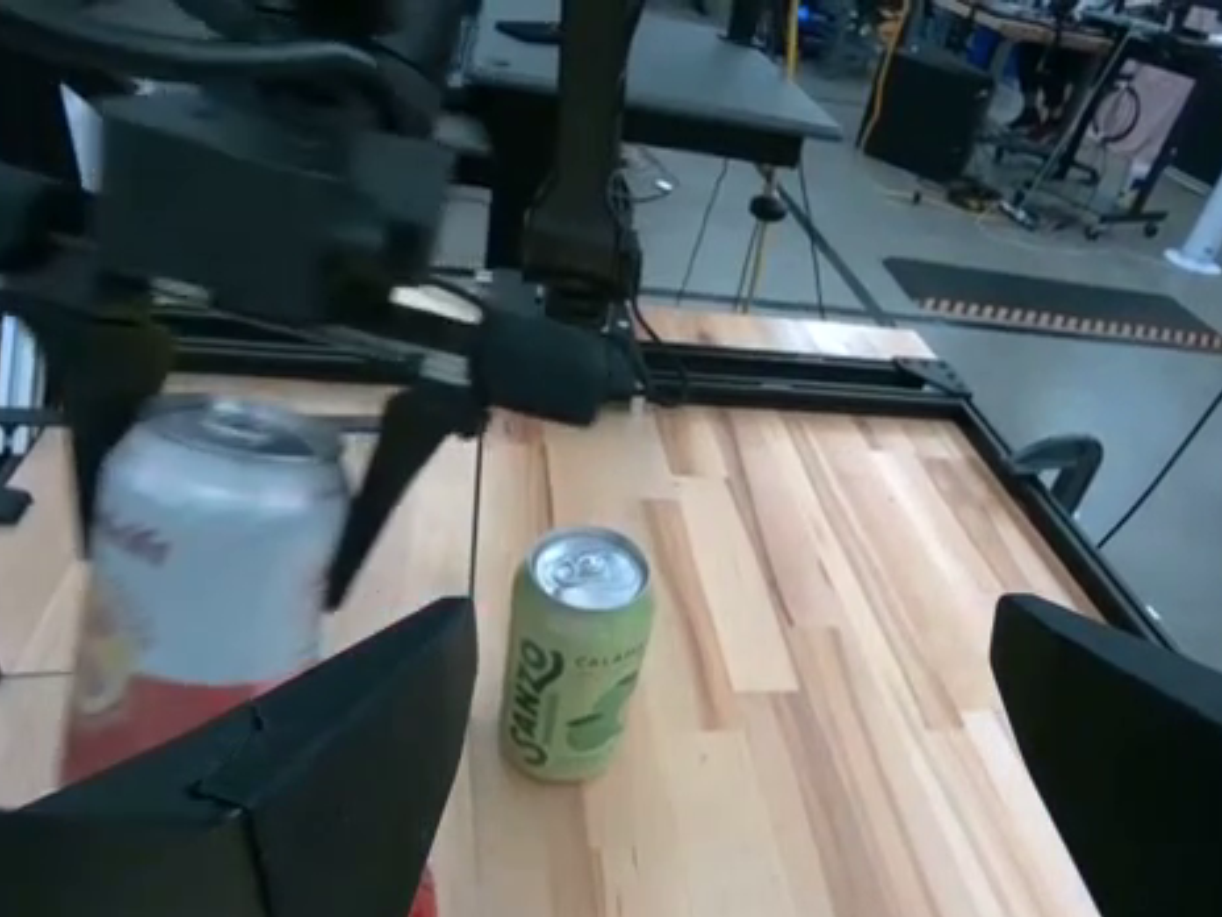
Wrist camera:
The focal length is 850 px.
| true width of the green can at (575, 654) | 62 millimeters |
